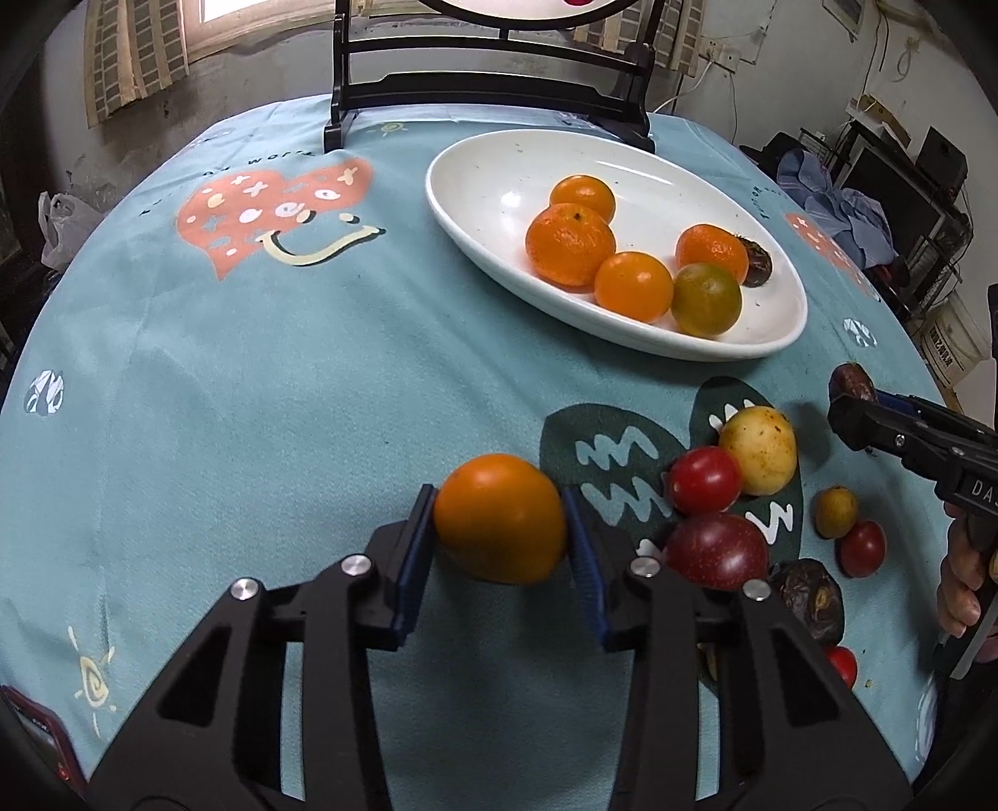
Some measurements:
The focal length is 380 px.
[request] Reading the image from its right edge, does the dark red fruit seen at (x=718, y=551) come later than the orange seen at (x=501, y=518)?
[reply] no
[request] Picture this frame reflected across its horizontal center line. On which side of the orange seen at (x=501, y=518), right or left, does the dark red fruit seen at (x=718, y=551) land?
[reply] right
